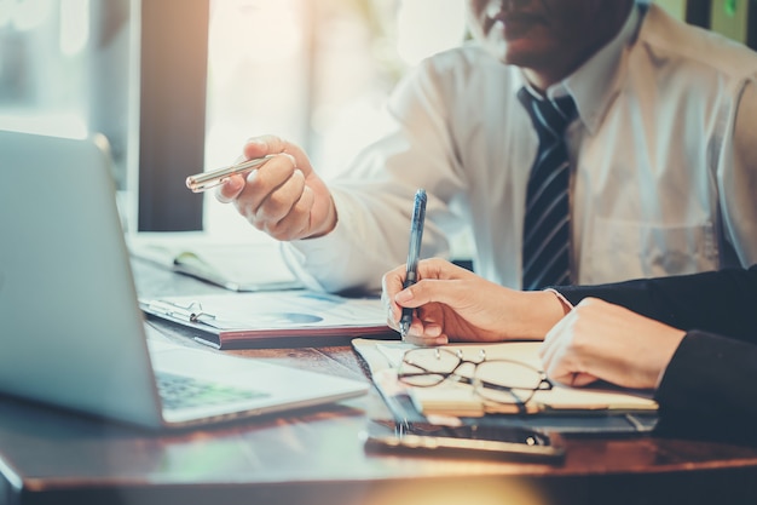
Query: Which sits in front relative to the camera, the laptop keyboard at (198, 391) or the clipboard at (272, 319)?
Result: The closer one is the laptop keyboard.
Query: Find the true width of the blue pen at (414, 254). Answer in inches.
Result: Best guess: 0.5 inches.
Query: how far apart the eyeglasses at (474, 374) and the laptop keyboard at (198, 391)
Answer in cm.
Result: Best guess: 24.3 centimeters.
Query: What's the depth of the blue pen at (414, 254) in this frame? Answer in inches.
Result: It's roughly 55.1 inches from the lens.
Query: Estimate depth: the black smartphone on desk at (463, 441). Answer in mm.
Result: 1049 millimeters.
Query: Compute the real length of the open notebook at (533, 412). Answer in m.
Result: That's around 0.245 meters.
